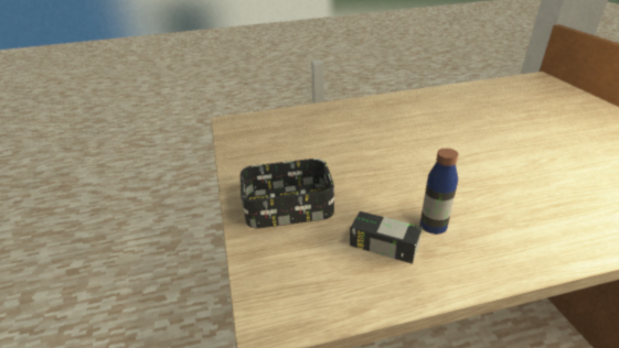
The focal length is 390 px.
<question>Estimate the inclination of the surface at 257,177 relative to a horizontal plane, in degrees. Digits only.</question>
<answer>90</answer>
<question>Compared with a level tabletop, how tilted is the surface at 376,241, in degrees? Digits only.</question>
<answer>90</answer>
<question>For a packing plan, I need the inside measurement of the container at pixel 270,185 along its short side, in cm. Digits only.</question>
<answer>10.2</answer>
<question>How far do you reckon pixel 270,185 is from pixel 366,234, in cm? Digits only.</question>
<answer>23.7</answer>
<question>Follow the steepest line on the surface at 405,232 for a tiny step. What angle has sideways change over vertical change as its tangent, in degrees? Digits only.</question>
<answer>90</answer>
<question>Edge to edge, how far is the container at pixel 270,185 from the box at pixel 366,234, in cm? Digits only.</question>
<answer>5.7</answer>
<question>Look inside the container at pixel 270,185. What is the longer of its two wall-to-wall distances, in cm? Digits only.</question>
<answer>14.9</answer>
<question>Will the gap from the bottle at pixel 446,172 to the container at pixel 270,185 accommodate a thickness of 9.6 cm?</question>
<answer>Yes</answer>
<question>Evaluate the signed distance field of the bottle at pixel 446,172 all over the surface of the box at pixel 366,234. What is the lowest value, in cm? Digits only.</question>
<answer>3.6</answer>
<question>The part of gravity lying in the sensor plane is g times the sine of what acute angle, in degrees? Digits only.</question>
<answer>57</answer>
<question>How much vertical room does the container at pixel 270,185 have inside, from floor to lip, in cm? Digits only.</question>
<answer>5.5</answer>
